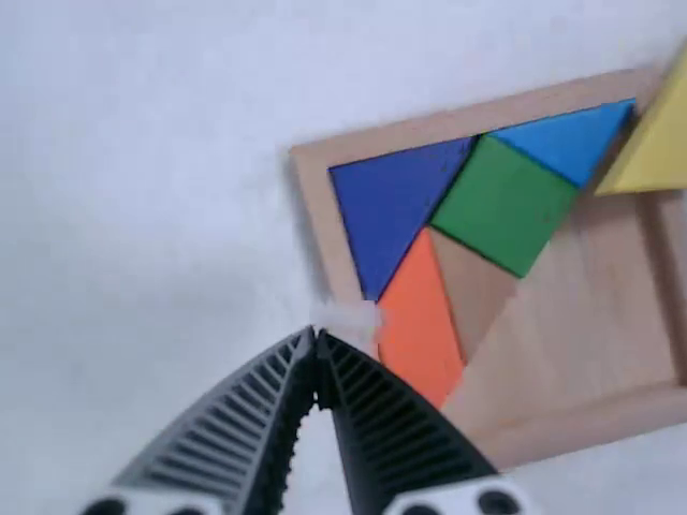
Prompt: Does the spot at pixel (52, 315) fall at a range of less than 400 mm from the camera? (Y/N)
Response: Y

Prompt: Find the distance between the spot at pixel (552, 113) and the camera.
Response: 155 mm

Prompt: How far away does the spot at pixel (114, 488) sit from the point where this was shot?
Response: 76 mm

Prompt: So how far is the spot at pixel (552, 113) from the spot at pixel (52, 315)?
Response: 175 mm

Prompt: quick q: the spot at pixel (502, 489) farther from cam than the spot at pixel (116, 337)? (Y/N)
Response: N

Prompt: Camera-to-spot at pixel (134, 368) range?
Response: 162 mm

